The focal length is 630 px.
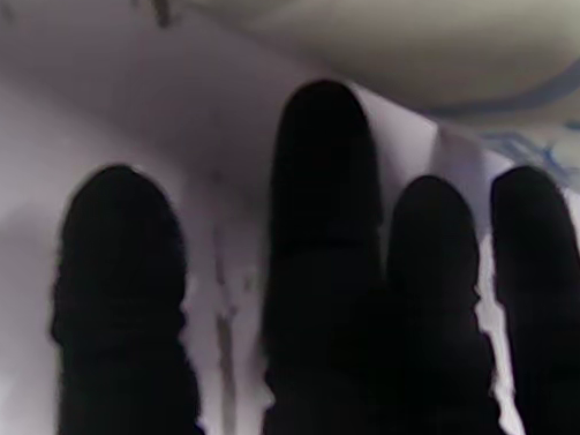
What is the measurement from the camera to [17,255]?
0.361ft

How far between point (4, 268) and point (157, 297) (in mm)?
28

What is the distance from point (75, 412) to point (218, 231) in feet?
0.150

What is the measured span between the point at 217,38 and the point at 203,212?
33mm

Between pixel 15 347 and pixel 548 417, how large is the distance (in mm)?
87

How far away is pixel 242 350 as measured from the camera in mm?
128

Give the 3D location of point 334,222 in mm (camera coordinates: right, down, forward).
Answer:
(8, 1, 101)

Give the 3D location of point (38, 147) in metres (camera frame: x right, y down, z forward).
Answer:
(-0.039, -0.011, 0.111)

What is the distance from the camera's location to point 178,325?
0.096m

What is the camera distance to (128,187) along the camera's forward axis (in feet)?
0.328

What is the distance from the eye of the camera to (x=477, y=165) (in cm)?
15.0

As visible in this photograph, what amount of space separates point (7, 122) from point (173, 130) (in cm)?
2.6

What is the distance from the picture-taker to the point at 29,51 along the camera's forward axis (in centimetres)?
11.1

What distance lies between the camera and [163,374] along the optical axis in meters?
0.091

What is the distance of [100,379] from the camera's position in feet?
0.293

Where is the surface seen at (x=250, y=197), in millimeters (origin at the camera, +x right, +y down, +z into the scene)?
(-7, -4, 129)

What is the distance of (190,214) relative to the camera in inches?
4.85
